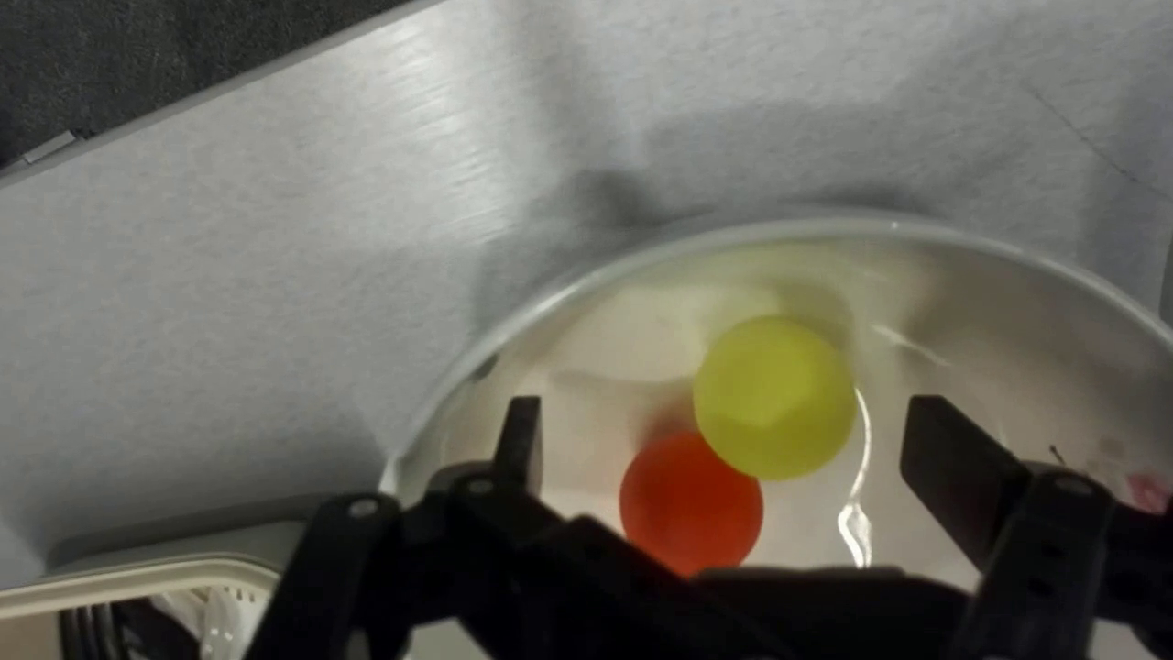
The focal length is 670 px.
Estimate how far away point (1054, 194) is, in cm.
18.0
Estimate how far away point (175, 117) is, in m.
0.188
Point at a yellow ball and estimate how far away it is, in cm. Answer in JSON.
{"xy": [772, 386], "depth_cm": 17.6}
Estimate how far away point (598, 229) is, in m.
0.194
